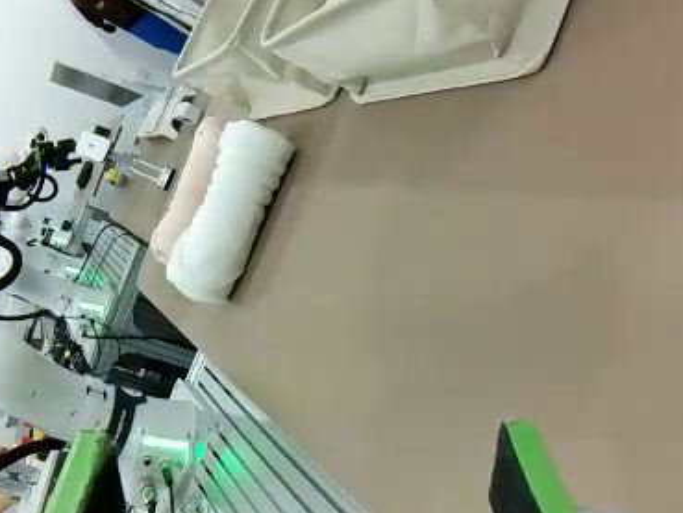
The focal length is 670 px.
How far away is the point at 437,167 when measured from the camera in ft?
1.689

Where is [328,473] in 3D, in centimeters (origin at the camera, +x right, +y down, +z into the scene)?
(-0.9, 16.0, 47.8)

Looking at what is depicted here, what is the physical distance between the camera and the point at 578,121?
15.78 inches

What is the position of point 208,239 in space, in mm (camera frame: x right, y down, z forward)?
(-147, -19, 731)

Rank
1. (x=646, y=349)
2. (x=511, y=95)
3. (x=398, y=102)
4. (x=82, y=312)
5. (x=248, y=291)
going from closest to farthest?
(x=646, y=349)
(x=511, y=95)
(x=398, y=102)
(x=248, y=291)
(x=82, y=312)

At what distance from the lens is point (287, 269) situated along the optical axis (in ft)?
2.188

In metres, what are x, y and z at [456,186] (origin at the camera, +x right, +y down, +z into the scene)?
(0.084, -0.051, 0.484)

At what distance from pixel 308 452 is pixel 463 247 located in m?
0.203

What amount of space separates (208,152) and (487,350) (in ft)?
1.921

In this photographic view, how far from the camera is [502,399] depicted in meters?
0.369

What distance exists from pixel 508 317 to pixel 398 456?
4.59 inches

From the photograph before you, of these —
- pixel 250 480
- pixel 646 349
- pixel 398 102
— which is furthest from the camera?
pixel 250 480

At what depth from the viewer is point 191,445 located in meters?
1.011

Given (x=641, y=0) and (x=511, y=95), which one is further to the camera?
(x=511, y=95)

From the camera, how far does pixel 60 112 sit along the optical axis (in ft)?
13.923

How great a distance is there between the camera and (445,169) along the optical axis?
19.84 inches

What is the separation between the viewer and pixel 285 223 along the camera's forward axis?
71.5 cm

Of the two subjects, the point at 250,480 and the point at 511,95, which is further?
the point at 250,480

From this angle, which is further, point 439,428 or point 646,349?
point 439,428

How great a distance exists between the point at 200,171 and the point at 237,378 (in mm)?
324

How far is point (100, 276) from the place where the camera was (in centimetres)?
238.7

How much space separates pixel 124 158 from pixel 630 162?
2.187 meters

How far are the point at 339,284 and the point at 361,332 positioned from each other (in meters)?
0.069
